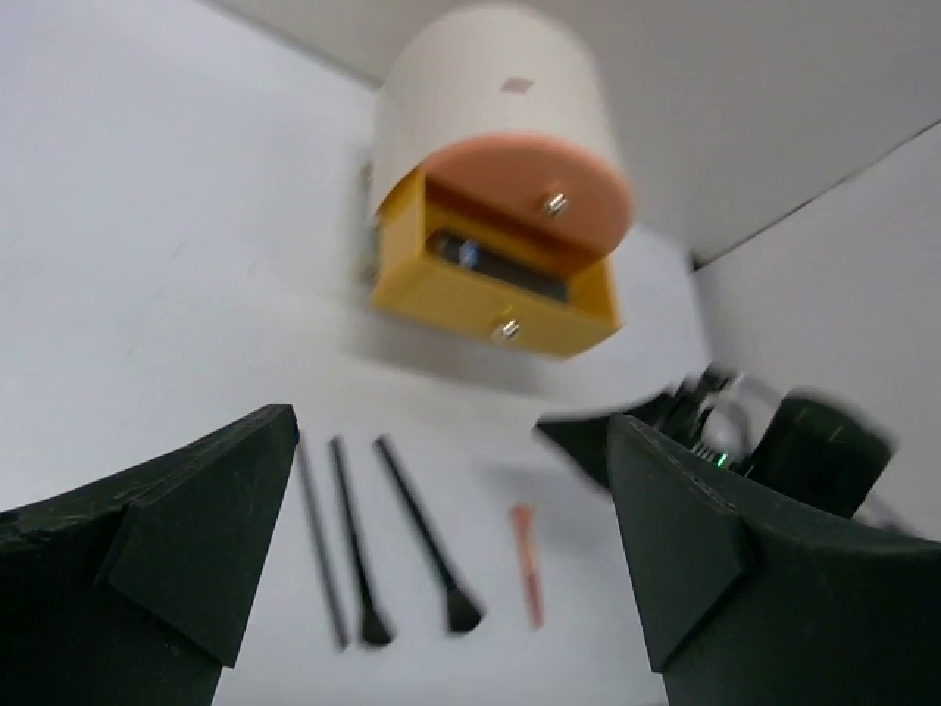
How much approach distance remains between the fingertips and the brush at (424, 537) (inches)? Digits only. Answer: 4.9
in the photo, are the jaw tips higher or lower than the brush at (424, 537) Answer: higher
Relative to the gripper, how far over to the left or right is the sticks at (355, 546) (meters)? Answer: left 0.091
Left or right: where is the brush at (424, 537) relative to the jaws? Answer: left
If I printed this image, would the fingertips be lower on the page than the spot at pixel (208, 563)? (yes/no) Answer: no
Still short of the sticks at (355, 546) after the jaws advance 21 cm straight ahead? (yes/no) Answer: no
